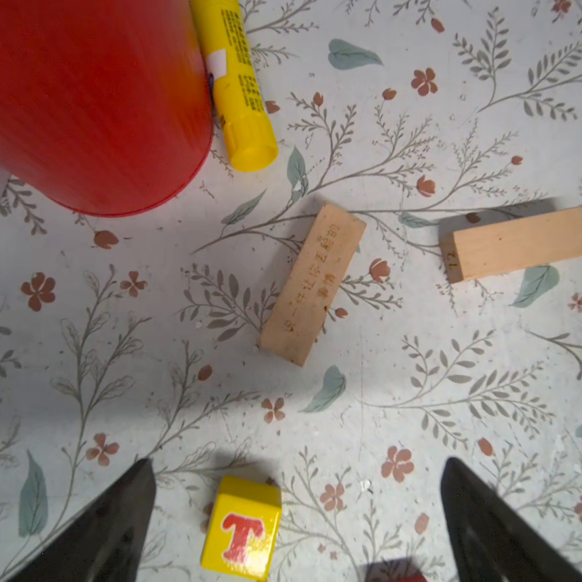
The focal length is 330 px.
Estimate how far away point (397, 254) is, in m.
0.181
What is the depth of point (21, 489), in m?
0.153
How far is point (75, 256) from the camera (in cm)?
16.7
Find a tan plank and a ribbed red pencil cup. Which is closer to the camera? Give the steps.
Tan plank: pixel (292, 328), depth ≈ 15.8 cm
Ribbed red pencil cup: pixel (68, 86), depth ≈ 9.3 cm
Depths: 9.3 < 15.8
Answer: ribbed red pencil cup
